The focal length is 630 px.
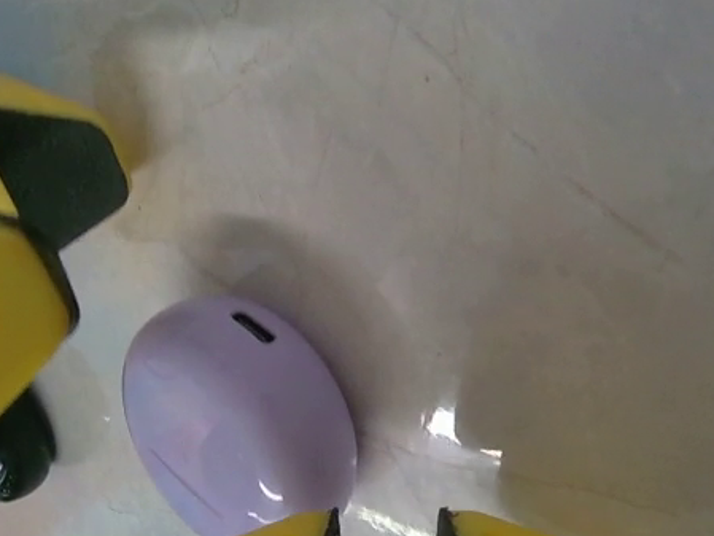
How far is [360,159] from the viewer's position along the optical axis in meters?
0.090

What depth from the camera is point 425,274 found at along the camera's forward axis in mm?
89

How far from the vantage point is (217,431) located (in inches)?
3.82

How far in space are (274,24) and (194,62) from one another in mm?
19

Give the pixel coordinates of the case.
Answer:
(239, 419)

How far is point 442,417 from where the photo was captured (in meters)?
0.095

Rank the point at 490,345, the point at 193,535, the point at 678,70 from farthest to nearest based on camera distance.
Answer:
the point at 193,535, the point at 490,345, the point at 678,70

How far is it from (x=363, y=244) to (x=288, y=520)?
0.133 ft

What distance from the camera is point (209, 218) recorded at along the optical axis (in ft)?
0.378

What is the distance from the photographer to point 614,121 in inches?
2.62

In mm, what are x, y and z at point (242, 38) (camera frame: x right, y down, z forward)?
(-17, -34, 96)

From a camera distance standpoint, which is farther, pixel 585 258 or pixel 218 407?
pixel 218 407

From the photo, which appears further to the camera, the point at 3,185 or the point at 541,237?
the point at 3,185

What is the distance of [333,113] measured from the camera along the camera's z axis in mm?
90

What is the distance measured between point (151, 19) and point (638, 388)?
0.094 metres

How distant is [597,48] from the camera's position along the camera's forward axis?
0.215 feet

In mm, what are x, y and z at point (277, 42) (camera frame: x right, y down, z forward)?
(-11, -32, 92)

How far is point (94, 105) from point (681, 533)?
0.124 meters
